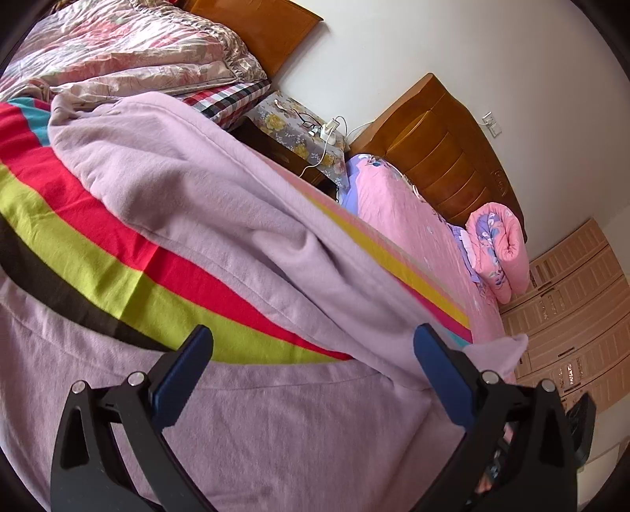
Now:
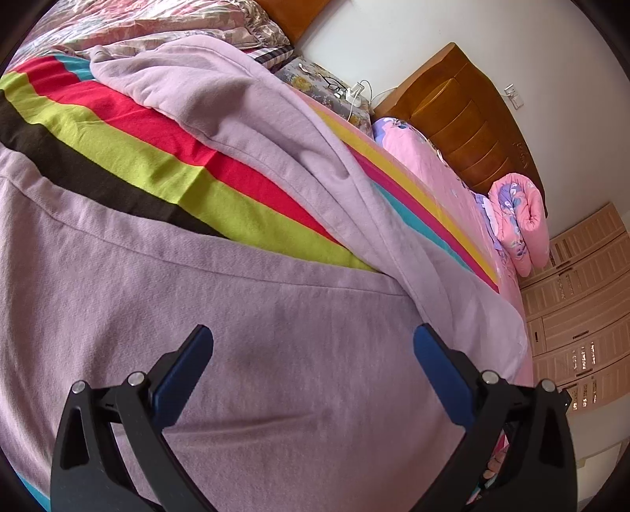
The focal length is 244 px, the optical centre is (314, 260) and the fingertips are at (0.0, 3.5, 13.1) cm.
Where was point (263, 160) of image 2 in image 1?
[204, 253]
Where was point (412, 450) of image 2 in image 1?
out of view
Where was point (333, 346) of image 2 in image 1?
[270, 438]
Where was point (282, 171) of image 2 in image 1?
[224, 262]
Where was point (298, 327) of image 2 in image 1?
[235, 424]
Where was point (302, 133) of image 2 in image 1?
[248, 214]
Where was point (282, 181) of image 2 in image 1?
[225, 273]
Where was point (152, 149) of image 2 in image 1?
[97, 251]
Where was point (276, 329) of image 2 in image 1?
[215, 427]
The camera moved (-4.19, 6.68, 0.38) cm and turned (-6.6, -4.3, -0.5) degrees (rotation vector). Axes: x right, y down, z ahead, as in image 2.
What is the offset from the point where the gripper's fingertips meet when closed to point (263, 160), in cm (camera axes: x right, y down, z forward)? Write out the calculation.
Match in image 1: (204, 253)
Lens distortion: too large to triangulate
Estimated depth: about 19.8 cm
Right of the camera: about -4.5 cm
Down from the camera: about -8.7 cm
From the fingertips = (right, down, depth) - fingertips = (-4.5, -8.7, 19.8) - (0.0, 3.5, 13.1) = (-4.5, -12.2, 6.7) cm
Between the fingers? no
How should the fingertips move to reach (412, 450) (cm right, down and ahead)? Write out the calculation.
Match in image 1: out of view, so can't triangulate
Estimated depth: about 18.0 cm
Right of the camera: about 10.1 cm
Down from the camera: about 19.8 cm
From the fingertips = (right, down, depth) - fingertips = (10.1, 19.8, 18.0) - (0.0, 3.5, 13.1) = (10.1, 16.3, 4.9) cm
Between the fingers? no
